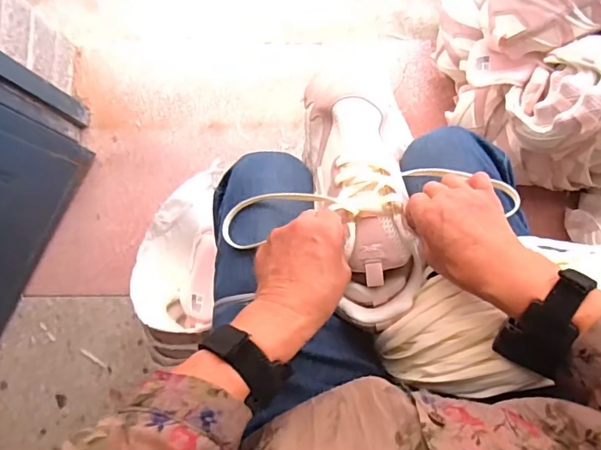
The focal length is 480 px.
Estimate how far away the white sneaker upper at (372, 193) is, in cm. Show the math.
Edges: (353, 60), (376, 331)
True size ≈ 27.2 cm
Size in pixels = √((376 − 353)² + (331 − 60)²) = 272 px
Depth = focal length × true size / size in pixels = 480 × 27.2 / 272 = 48.0 cm
